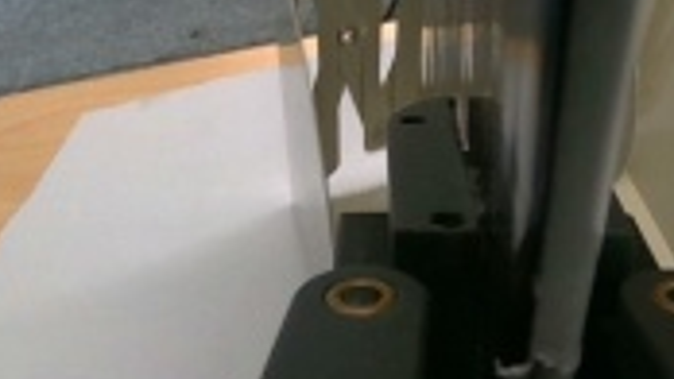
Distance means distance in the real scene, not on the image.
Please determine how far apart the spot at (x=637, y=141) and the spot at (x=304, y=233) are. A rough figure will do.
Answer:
6in
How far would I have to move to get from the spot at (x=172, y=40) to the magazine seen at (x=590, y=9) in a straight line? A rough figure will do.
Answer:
58in
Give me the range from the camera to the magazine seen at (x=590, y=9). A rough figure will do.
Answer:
2in
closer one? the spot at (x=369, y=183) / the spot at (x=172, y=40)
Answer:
the spot at (x=369, y=183)
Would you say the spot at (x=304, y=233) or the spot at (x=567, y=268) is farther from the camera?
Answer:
the spot at (x=304, y=233)
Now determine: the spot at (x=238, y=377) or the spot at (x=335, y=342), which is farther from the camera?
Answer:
the spot at (x=238, y=377)
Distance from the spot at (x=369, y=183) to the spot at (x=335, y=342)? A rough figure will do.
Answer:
12in
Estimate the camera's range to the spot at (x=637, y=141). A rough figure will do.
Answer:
15in
